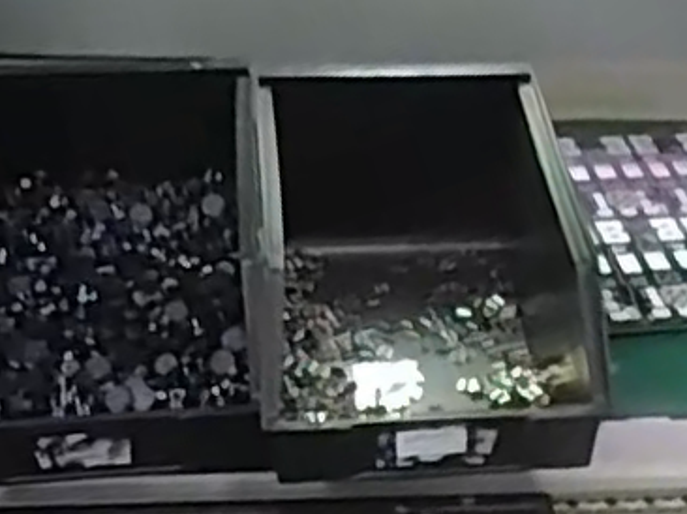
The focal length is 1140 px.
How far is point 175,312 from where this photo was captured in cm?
61.6

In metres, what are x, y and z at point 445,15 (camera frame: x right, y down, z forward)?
(0.070, -0.164, 0.773)

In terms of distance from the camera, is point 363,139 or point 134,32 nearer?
point 363,139

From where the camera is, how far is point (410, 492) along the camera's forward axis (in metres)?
0.548

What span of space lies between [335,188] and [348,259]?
4.7cm

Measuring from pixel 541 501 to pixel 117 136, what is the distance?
32.3 centimetres

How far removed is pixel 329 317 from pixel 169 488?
151 millimetres

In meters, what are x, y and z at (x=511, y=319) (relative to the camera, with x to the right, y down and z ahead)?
(0.099, 0.037, 0.665)

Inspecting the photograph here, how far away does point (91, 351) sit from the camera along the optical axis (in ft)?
1.964

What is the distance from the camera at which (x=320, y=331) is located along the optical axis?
650 mm

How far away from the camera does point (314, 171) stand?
2.267ft

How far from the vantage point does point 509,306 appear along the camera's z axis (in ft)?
2.209

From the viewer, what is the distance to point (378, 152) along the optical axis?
2.252ft

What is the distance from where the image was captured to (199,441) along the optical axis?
50.6 centimetres

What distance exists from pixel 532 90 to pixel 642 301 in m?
0.143

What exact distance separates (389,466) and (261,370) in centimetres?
7.2

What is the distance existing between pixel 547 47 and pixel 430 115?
176 mm

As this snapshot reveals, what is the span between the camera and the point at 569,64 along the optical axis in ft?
2.718

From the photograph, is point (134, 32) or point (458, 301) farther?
point (134, 32)

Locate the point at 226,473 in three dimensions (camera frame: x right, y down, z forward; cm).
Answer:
(-5.7, 10.6, 56.1)
